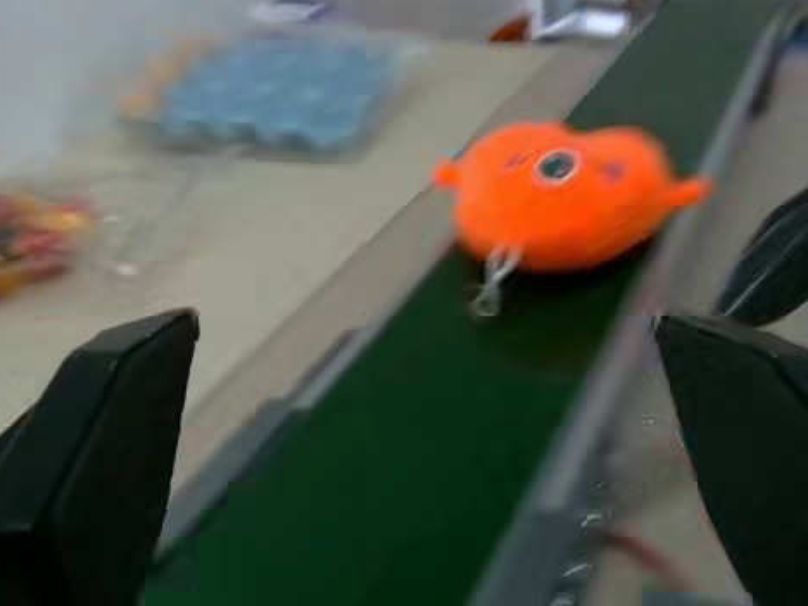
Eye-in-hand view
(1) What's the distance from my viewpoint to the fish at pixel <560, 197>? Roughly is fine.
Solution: Roughly 25 centimetres.
